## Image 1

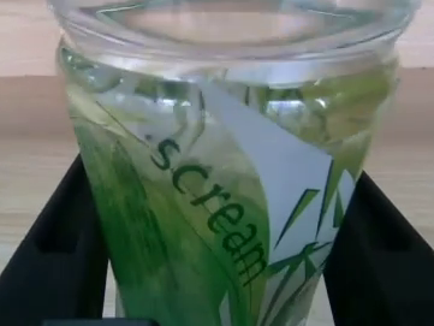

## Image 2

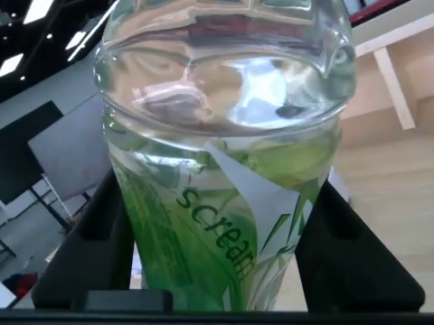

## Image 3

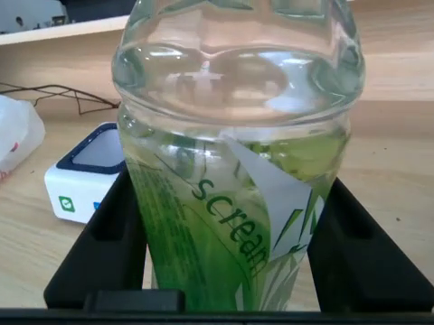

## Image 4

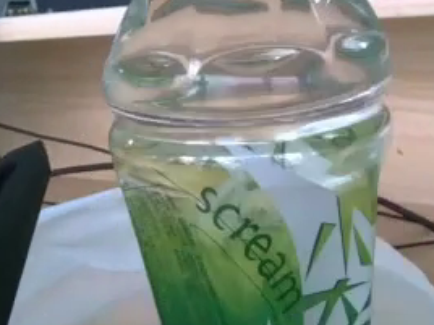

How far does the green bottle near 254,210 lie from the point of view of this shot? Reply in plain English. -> Measured from the camera, the green bottle near 254,210 is 11.1 cm away.
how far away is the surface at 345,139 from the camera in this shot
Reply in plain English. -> The camera sees the surface at 345,139 at a depth of 11.4 cm.
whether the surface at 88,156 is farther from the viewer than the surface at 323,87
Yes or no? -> Yes.
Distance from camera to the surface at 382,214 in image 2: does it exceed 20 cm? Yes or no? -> Yes.
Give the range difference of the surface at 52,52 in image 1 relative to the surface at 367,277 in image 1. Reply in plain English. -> The camera's distance to the surface at 52,52 in image 1 is greater than its distance to the surface at 367,277 in image 1 by 35.1 cm.
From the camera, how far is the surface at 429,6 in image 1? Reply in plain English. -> The distance from the camera to the surface at 429,6 in image 1 comes out to 36.7 cm.
